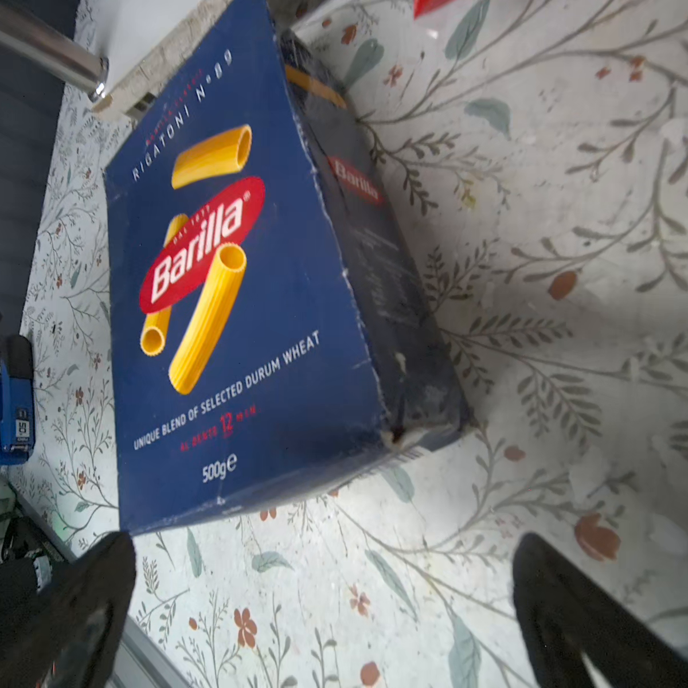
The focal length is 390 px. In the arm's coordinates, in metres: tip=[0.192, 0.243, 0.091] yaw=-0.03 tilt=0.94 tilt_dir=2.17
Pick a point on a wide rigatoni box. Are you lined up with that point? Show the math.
Wide rigatoni box: at (284, 374)
Spot straight below the gripper: (444, 508)
Offset right in the picture ≈ -0.020 m
Offset up in the picture ≈ 0.044 m
Picture right, in the arm's axes = (cos(yaw), sin(yaw)) = (cos(-0.03), sin(-0.03)) = (1.000, -0.030)
Picture up, in the arm's axes = (-sin(yaw), cos(yaw)) = (0.030, 1.000)
Move = offset right × picture right + offset up × picture up = -0.020 × (1.000, -0.030) + 0.044 × (0.030, 1.000) = (-0.019, 0.045) m
Goal = tip + move = (0.192, 0.243) + (-0.019, 0.045) = (0.173, 0.288) m
Length of the move = √((-0.019)² + 0.045²) = 0.049 m
Lined up (within 0.02 m)? 0.049 ≥ 0.02, so no
